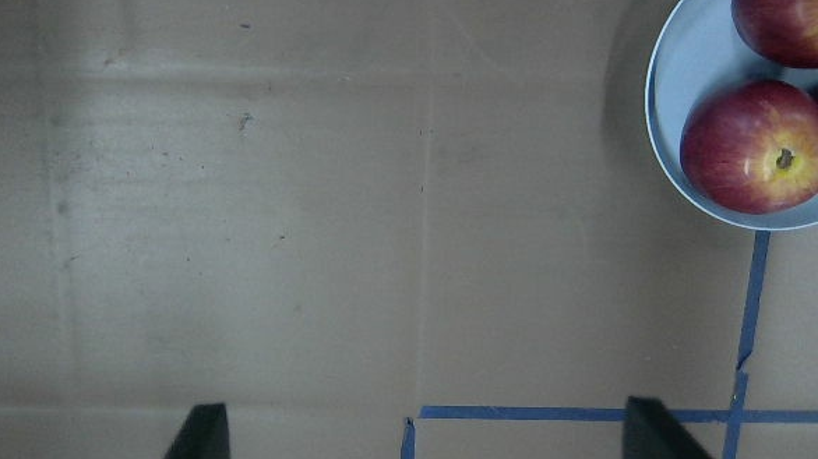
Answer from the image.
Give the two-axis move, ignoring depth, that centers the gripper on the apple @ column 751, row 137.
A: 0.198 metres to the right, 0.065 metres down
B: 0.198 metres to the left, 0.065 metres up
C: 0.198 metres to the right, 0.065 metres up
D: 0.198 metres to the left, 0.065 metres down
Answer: C
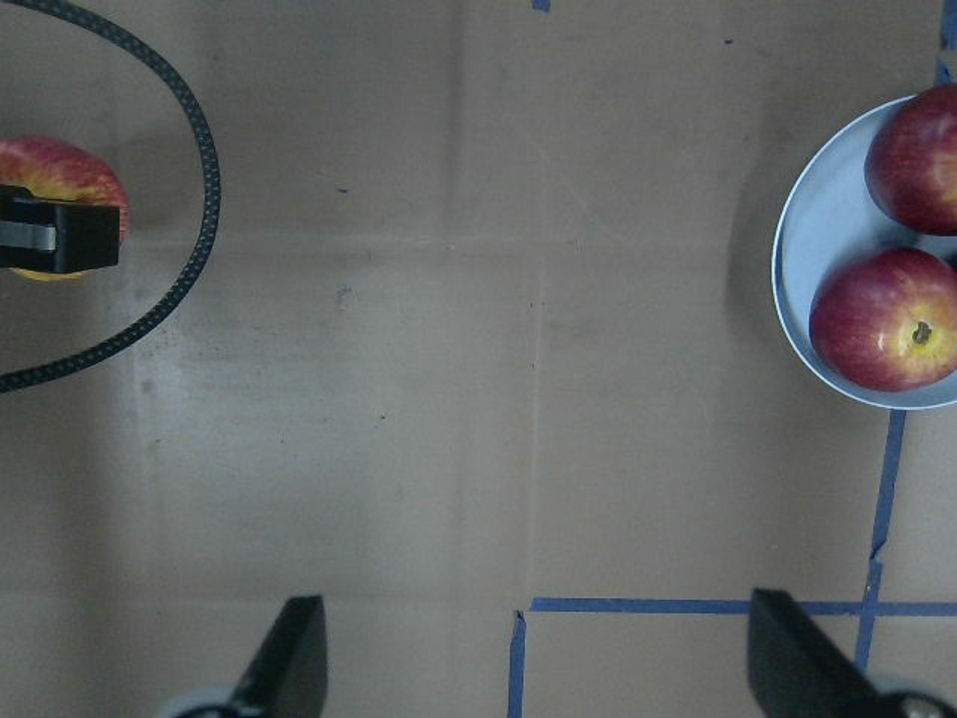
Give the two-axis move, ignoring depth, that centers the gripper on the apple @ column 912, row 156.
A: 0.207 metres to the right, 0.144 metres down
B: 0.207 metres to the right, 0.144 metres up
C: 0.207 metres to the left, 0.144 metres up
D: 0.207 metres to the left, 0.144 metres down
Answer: B
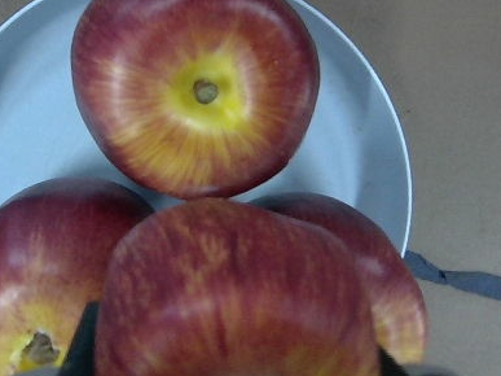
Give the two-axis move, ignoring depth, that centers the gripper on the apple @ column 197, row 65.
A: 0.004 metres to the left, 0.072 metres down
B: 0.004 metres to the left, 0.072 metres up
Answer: B
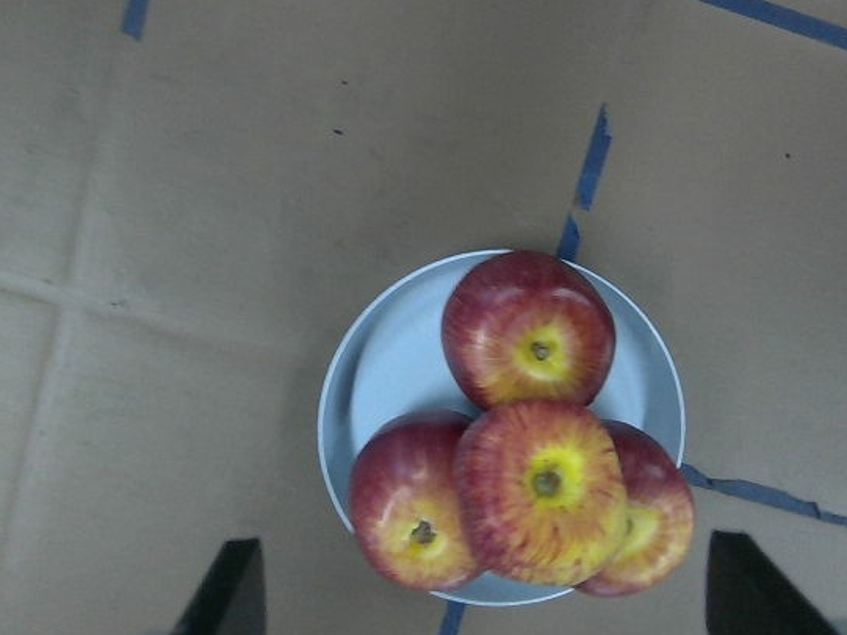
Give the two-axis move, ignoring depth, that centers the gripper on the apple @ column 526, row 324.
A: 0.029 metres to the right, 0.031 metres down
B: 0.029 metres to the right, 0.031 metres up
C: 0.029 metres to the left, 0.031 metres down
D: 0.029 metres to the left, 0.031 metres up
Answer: B
